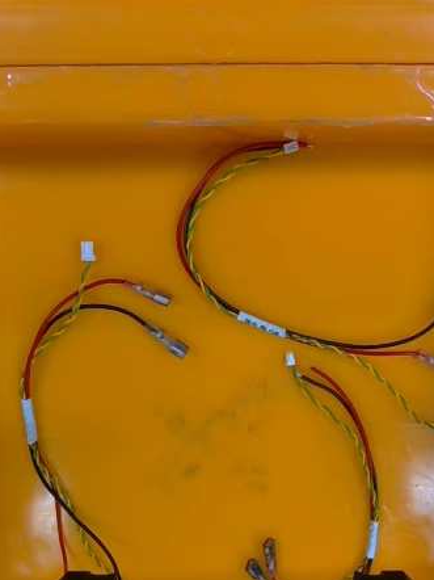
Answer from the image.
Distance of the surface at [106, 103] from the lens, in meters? It's 0.155 meters away.
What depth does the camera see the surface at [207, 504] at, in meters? The camera is 0.261 meters from the surface at [207, 504].
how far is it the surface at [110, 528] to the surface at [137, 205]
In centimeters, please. My estimate is 16.7 centimeters.
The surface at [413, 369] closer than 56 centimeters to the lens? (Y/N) Y
